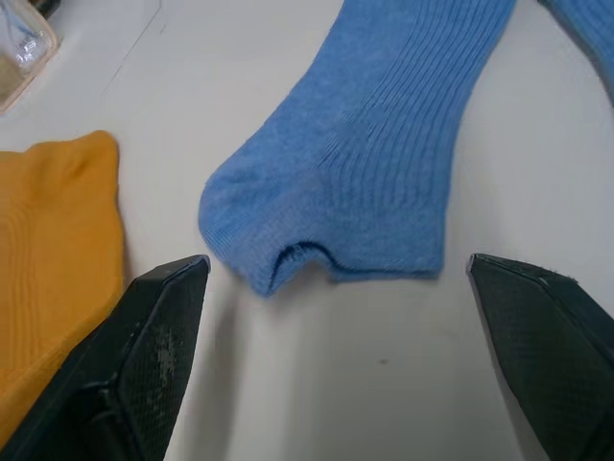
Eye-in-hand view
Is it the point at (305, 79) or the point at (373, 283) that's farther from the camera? The point at (305, 79)
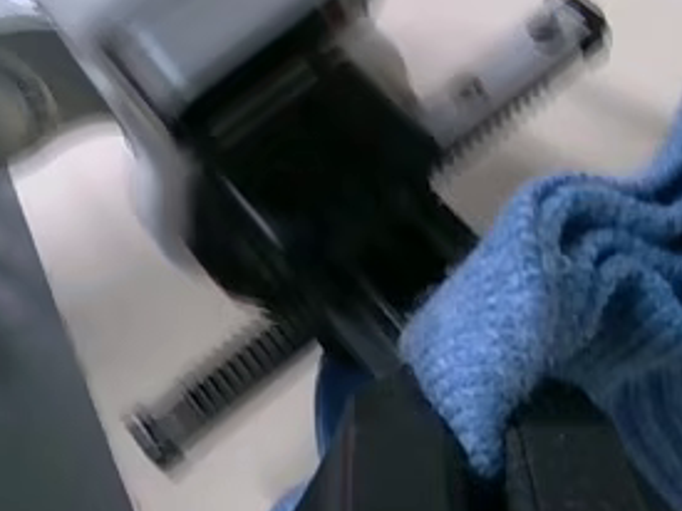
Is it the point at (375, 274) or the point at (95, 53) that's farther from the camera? The point at (375, 274)
